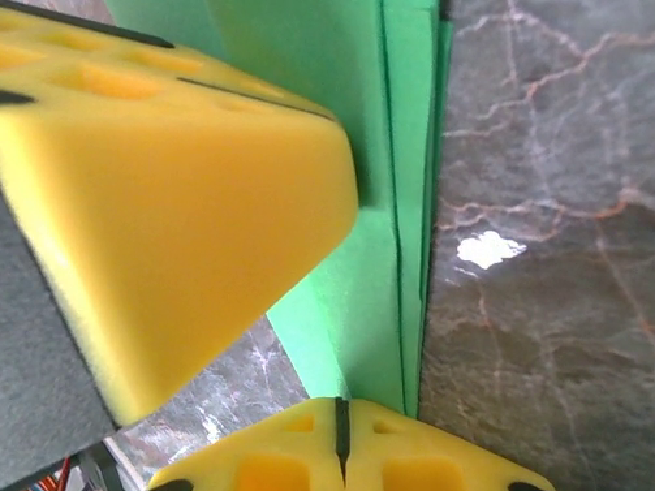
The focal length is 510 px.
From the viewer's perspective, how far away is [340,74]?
0.212 ft

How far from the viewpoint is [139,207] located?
4.3 cm

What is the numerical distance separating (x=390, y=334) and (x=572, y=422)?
0.03m

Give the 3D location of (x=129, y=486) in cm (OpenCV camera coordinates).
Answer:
(-12.3, 15.0, 32.5)

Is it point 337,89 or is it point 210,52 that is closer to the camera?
point 337,89

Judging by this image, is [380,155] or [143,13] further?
[143,13]

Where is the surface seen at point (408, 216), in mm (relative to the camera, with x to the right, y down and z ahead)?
(10, -4, 65)

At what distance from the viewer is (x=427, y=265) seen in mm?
67

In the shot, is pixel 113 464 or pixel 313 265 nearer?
pixel 313 265

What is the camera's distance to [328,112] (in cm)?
6.8

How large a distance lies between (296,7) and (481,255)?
4.0 centimetres

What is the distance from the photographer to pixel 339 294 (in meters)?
0.08

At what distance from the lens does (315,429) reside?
0.08 meters

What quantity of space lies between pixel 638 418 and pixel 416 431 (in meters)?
0.03

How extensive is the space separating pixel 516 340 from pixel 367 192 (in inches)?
1.05

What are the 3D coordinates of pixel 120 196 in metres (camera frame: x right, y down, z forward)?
(-0.017, -0.004, 0.042)

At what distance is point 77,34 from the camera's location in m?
0.07

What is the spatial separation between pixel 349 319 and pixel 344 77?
3.8 centimetres

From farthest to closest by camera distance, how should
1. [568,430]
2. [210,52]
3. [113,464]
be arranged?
[113,464]
[210,52]
[568,430]

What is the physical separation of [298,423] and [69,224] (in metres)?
0.05

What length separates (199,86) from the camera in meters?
0.06

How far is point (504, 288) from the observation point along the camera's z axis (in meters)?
0.06

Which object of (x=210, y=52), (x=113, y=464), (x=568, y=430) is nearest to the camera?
(x=568, y=430)
